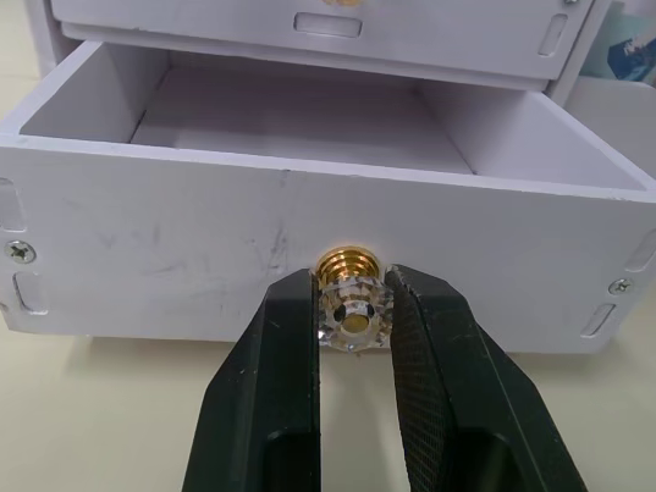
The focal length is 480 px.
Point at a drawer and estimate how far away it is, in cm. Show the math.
Pixel: (459, 17)
Edge pixels: (61, 21), (583, 21)
Size in pixels = 583 - 61 = 522 px
True size: about 15.0 cm
Distance = focal length * true size / size in pixels = 480 * 15.0 / 522 = 13.8 cm
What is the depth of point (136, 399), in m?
0.125
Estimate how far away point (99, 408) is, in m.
0.123
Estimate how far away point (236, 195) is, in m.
0.089
